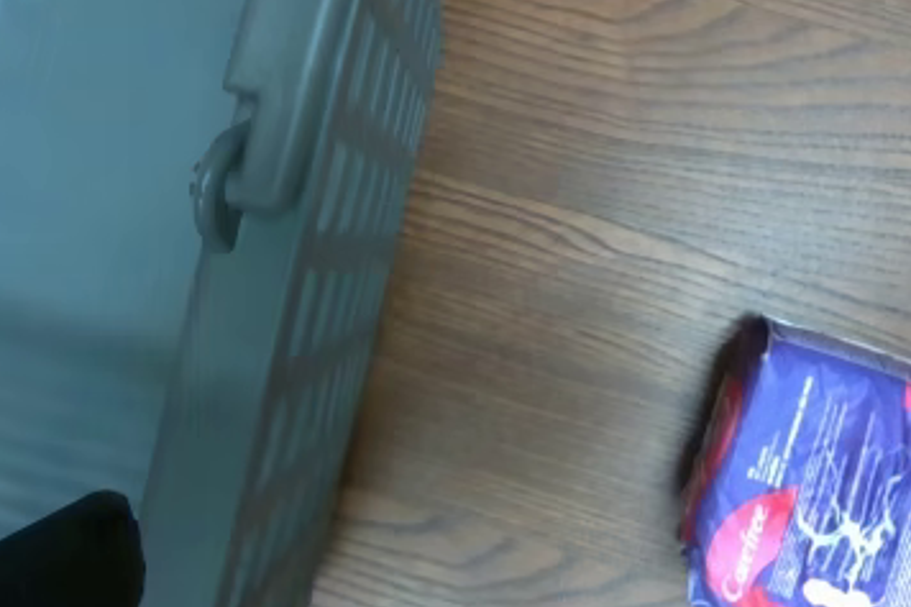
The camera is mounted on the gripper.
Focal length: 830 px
[request] How much left-right adjustment before the fingers are lined up with the basket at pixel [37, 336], in cm? Just the number. Use signs: + is left.
[reply] +26.3
[request] What's the spacing between the jaw tips and the purple packet, in cm? Just the number.
[reply] 28.6
[request] how far is the basket in front of gripper along the direction its pointing
(Unit: cm) Just the number.
[reply] 27.9
